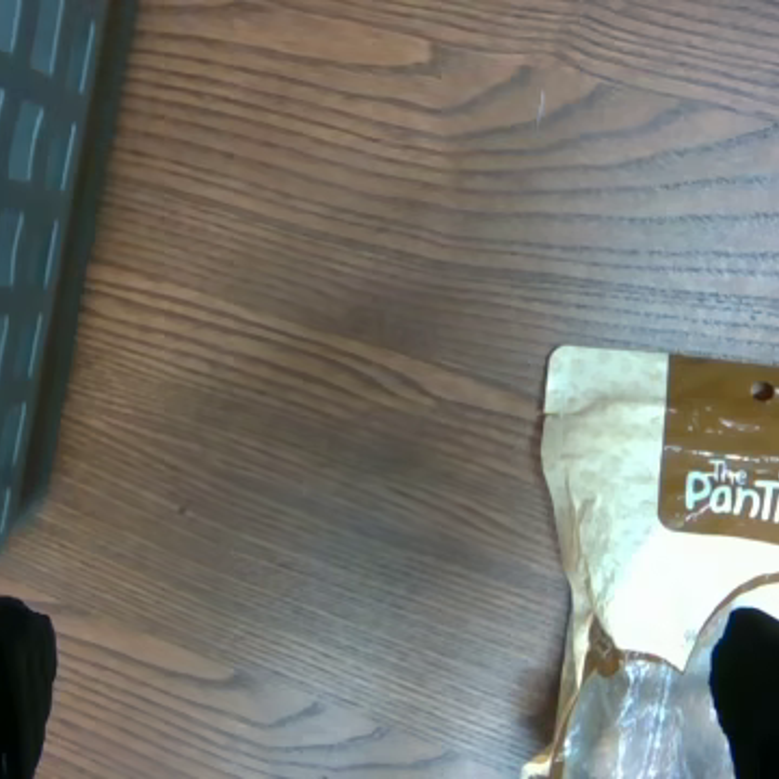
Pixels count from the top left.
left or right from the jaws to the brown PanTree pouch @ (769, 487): right
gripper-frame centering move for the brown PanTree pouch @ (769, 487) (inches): 6 to the right, then 3 down
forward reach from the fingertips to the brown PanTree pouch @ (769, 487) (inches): 5
